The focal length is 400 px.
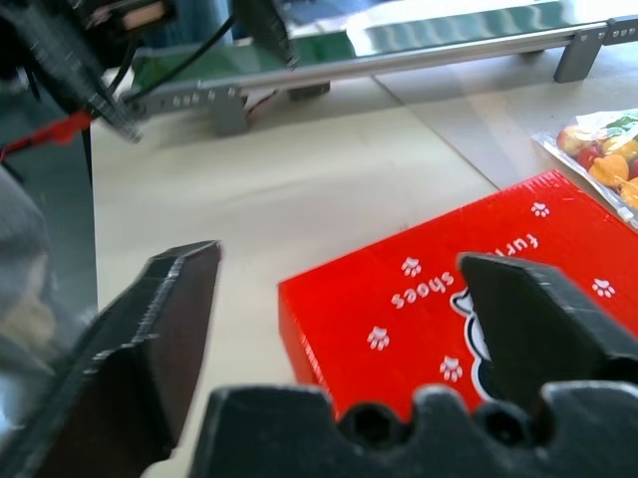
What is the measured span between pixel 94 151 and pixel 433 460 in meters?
0.469

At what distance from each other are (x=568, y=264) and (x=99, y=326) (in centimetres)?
24.0

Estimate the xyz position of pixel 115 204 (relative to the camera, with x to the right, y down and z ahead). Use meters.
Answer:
(-0.186, -0.033, 0.364)

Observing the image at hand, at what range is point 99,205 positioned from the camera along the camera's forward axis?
365 millimetres

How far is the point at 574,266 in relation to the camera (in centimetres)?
22.1

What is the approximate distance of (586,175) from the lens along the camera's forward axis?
14.15 inches

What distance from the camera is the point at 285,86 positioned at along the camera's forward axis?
421 mm

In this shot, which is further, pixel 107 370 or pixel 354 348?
pixel 354 348

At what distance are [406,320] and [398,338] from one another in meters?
0.011

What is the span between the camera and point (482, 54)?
45.4 cm

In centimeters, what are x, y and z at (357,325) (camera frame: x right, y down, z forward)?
(2.2, 4.4, 20.3)

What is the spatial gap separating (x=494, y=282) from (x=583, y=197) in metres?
0.215

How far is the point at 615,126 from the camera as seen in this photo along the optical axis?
37.7cm

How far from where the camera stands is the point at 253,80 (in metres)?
0.405

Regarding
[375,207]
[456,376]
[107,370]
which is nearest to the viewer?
[107,370]

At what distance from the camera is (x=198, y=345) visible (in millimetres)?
81

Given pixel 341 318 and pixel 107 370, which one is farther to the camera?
pixel 341 318

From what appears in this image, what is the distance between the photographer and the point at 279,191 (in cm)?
36.7

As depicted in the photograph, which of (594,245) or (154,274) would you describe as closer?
(154,274)

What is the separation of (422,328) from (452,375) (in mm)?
27

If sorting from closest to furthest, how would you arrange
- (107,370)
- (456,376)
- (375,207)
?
(107,370) → (456,376) → (375,207)

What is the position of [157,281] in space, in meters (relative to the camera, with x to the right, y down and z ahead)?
(-0.029, 0.007, 0.072)

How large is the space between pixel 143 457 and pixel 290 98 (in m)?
0.475
